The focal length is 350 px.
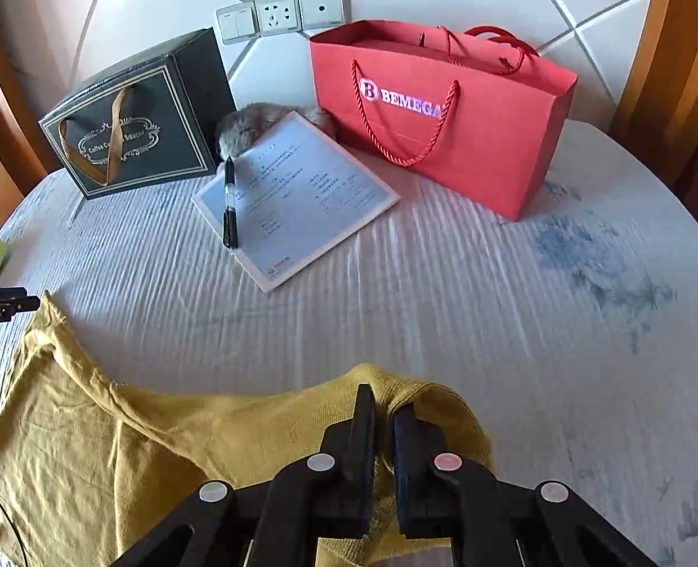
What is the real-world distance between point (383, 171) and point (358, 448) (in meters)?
0.349

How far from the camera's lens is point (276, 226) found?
34.5 centimetres

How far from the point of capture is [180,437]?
20.2 centimetres

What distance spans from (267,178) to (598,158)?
45.7cm

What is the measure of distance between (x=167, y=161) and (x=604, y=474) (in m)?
0.580

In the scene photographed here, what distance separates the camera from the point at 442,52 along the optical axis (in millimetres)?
331

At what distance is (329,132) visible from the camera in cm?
39.2

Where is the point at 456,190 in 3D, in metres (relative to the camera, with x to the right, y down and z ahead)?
(0.114, -0.101, 0.352)

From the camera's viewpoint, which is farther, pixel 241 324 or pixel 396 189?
pixel 396 189

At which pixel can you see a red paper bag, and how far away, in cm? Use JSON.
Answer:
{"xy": [440, 114], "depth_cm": 28.4}

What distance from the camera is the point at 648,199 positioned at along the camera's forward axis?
33.3 cm

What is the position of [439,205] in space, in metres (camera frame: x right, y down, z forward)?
(0.092, -0.082, 0.345)

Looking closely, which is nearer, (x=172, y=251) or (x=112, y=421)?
(x=112, y=421)

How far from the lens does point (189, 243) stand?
0.355m

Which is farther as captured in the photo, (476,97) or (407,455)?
(476,97)

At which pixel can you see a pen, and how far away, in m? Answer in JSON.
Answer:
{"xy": [230, 227], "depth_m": 0.337}

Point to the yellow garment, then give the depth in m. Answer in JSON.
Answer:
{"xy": [159, 457], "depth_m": 0.210}

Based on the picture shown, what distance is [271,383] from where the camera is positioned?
0.256 meters

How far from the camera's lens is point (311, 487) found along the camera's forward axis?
6.9 cm

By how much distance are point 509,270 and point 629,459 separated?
7.92 inches
